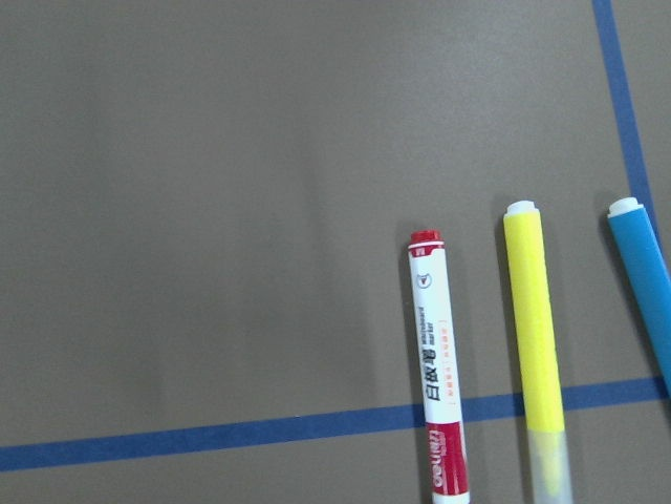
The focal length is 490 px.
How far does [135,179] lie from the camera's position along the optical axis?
216 millimetres

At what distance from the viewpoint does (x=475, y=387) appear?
214 millimetres

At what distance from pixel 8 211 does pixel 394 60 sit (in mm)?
186

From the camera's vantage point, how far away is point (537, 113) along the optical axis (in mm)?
231

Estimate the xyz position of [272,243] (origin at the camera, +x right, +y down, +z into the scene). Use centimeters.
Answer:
(-2.8, -0.5, 21.6)

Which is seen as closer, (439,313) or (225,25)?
(439,313)

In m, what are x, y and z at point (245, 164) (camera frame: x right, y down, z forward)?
(-0.040, -0.040, 0.220)

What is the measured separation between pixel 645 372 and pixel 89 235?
254 millimetres

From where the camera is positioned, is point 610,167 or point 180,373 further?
point 610,167

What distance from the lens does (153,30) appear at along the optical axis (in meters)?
0.225

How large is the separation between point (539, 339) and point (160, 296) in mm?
163

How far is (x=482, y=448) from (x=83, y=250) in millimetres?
193

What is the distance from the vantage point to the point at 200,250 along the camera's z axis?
0.214m

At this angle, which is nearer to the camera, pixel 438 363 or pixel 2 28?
pixel 438 363

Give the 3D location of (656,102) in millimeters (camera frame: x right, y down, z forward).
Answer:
(156, -74, 235)

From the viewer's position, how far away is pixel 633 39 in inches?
9.42

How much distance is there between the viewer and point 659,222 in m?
0.228

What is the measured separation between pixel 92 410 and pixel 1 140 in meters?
0.126

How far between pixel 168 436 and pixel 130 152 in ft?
0.408

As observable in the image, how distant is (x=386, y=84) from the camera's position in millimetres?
228

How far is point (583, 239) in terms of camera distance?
0.224 metres
